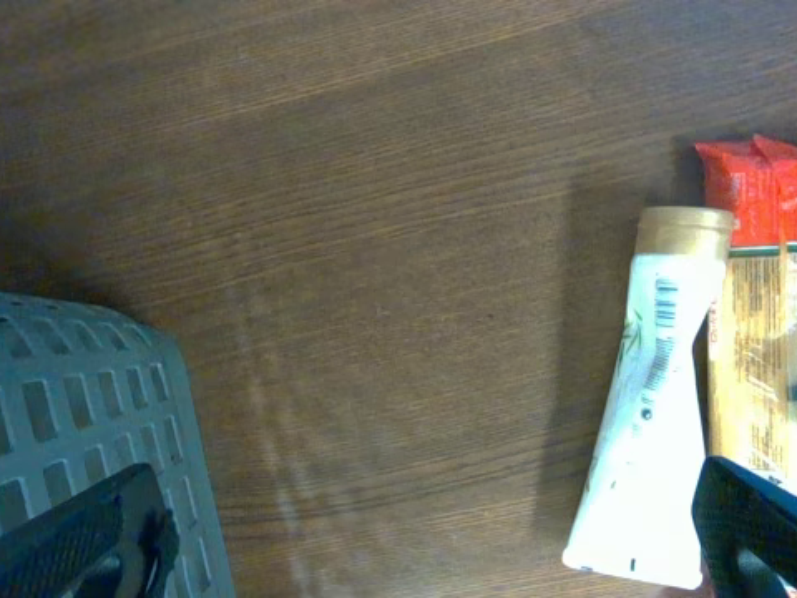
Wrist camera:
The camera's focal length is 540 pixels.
1. What left-right shift would put the TCP in line with the grey slotted basket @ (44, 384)? Roughly is fine.
Left 16 centimetres.
2. If you want to line up with the white tube, is it a left or a right move?
Right.
3. In the image, to point at the white tube, up or down for the end effector?
Down.
4. What forward distance along the approach axis separates the fingertips from the white tube? Roughly is fine.
15 centimetres.
5. Would moving the gripper 30 centimetres in its pointing direction leave it still before the grey slotted basket?
No.
